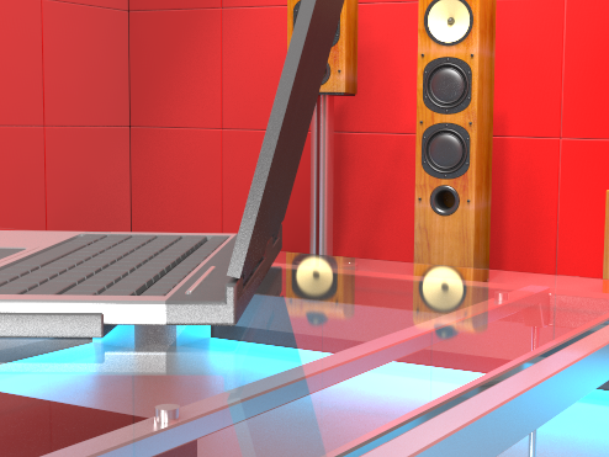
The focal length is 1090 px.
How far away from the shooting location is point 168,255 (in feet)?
2.54

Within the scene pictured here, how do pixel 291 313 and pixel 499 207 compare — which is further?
pixel 499 207

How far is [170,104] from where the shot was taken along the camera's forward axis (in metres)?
4.81

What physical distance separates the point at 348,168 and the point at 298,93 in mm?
3727

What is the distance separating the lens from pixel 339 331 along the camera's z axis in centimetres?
60

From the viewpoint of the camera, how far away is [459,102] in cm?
348

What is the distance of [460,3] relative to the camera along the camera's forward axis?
345cm

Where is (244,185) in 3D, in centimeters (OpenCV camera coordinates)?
(-25, -18, 463)

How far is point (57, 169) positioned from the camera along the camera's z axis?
181 inches

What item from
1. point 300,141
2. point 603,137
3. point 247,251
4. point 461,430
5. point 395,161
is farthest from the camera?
point 395,161

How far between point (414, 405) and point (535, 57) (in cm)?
360

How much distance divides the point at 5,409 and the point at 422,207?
3162mm

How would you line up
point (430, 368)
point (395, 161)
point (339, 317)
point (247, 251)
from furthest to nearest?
point (395, 161) > point (339, 317) > point (247, 251) > point (430, 368)

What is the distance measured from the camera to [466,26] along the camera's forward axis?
3.46 m

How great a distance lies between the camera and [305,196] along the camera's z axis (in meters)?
4.48

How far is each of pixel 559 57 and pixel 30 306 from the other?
349 centimetres

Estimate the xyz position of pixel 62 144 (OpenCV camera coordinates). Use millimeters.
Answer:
(-981, -341, 4615)

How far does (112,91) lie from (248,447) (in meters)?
4.57

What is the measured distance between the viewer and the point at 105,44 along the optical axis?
4787 millimetres

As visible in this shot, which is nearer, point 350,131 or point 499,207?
point 499,207

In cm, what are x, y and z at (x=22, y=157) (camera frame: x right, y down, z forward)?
(-109, -28, 444)

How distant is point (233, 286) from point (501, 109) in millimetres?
3519
